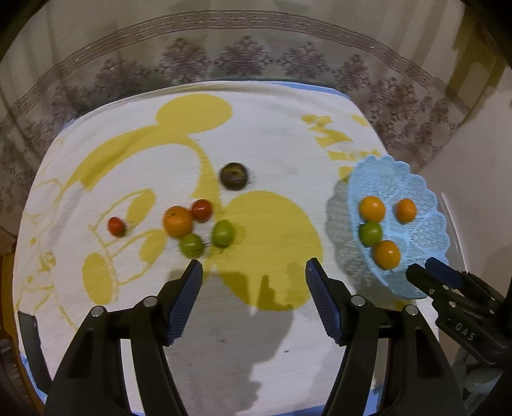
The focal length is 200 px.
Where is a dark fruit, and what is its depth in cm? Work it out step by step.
Pixel: (233, 176)
Endpoints: (219, 176), (248, 176)
Span in the image = 248 - 219 = 29 px
True span ≈ 3.9 cm
Depth = focal length · true span / span in the image = 200 · 3.9 / 29 = 26.9 cm
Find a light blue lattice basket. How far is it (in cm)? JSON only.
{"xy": [419, 198], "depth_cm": 24.8}
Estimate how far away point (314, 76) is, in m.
0.436
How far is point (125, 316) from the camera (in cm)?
6.6
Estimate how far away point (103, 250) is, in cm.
20.7
